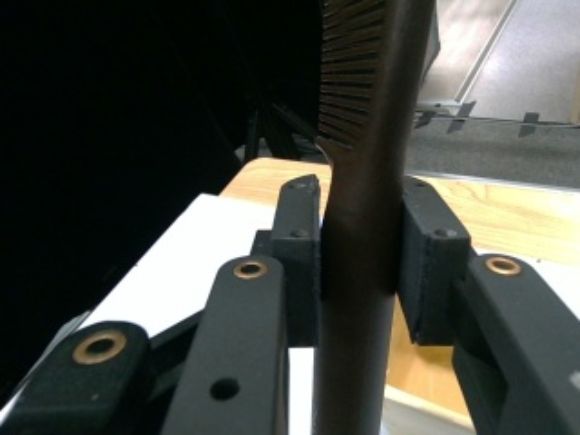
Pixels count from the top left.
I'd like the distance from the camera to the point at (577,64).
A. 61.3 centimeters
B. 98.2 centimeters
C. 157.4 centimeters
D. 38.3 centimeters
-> C. 157.4 centimeters
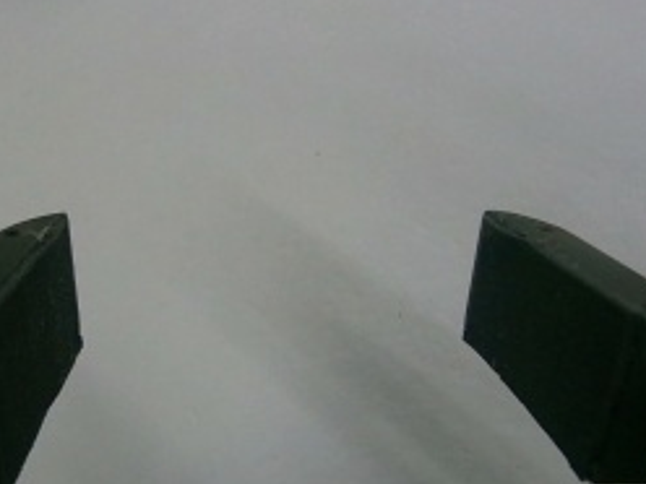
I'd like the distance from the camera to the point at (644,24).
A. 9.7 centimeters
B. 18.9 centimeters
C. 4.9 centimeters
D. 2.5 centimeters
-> B. 18.9 centimeters
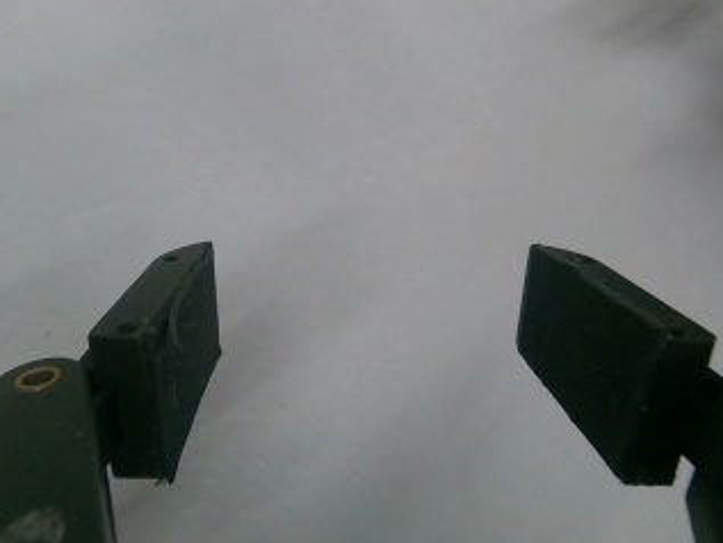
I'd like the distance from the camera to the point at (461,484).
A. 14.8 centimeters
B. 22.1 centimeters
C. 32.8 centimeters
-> A. 14.8 centimeters
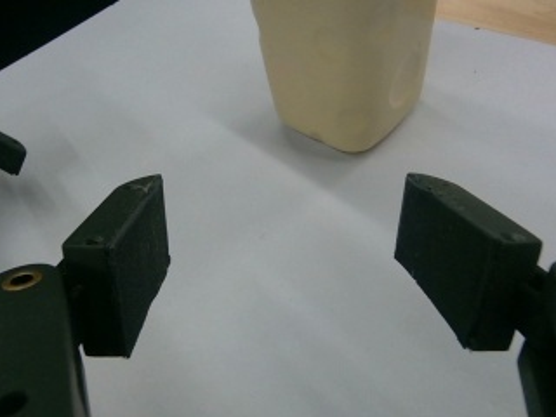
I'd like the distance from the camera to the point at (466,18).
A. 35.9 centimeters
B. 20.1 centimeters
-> A. 35.9 centimeters
